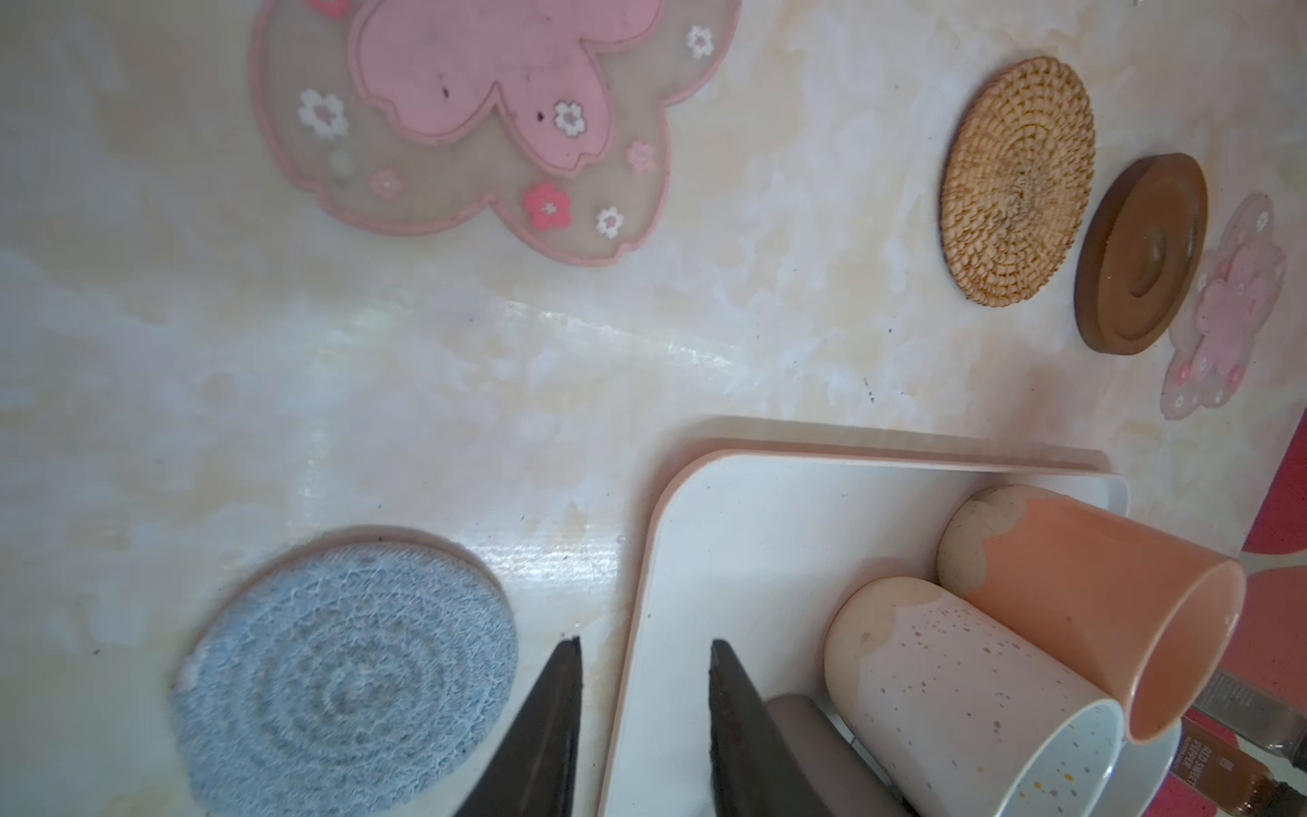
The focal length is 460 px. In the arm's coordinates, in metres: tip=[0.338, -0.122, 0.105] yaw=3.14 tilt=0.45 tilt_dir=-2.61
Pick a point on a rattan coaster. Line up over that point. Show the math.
Rattan coaster: at (1018, 174)
Spot straight below the gripper: (555, 483)
Error right in the picture ≈ 0.234 m
Error up in the picture ≈ 0.116 m
Picture right, in the arm's axes = (cos(yaw), sin(yaw)) = (cos(3.14), sin(3.14)) = (-1.000, 0.002)
Picture up, in the arm's axes = (-sin(yaw), cos(yaw)) = (-0.002, -1.000)
Move = error right × picture right + error up × picture up = 0.234 × (-1.000, 0.002) + 0.116 × (-0.002, -1.000) = (-0.234, -0.116) m
New position = tip + move = (0.338, -0.122) + (-0.234, -0.116) = (0.104, -0.238) m
Length of the move = √((-0.234)² + (-0.116)²) = 0.261 m
Lined up to begin with (within 0.02 m)? 0.261 ≥ 0.02, so no
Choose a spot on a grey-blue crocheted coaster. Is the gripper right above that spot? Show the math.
Grey-blue crocheted coaster: at (347, 679)
Spot straight below the gripper: (555, 483)
Error right in the picture ≈ -0.078 m
Error up in the picture ≈ -0.059 m
Picture right, in the arm's axes = (cos(yaw), sin(yaw)) = (cos(3.14), sin(3.14)) = (-1.000, 0.002)
Picture up, in the arm's axes = (-sin(yaw), cos(yaw)) = (-0.002, -1.000)
Move = error right × picture right + error up × picture up = -0.078 × (-1.000, 0.002) + (-0.059) × (-0.002, -1.000) = (0.078, 0.059) m
New position = tip + move = (0.338, -0.122) + (0.078, 0.059) = (0.416, -0.063) m
Length of the move = √(0.078² + 0.059²) = 0.098 m
Lined up (within 0.02 m)? 0.098 ≥ 0.02, so no
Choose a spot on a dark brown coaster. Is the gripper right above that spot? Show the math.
Dark brown coaster: at (1141, 250)
Spot straight below the gripper: (555, 483)
Error right in the picture ≈ 0.356 m
Error up in the picture ≈ 0.085 m
Picture right, in the arm's axes = (cos(yaw), sin(yaw)) = (cos(3.14), sin(3.14)) = (-1.000, 0.002)
Picture up, in the arm's axes = (-sin(yaw), cos(yaw)) = (-0.002, -1.000)
Move = error right × picture right + error up × picture up = 0.356 × (-1.000, 0.002) + 0.085 × (-0.002, -1.000) = (-0.356, -0.084) m
New position = tip + move = (0.338, -0.122) + (-0.356, -0.084) = (-0.018, -0.206) m
Length of the move = √((-0.356)² + (-0.084)²) = 0.366 m
Lined up (within 0.02 m)? 0.366 ≥ 0.02, so no
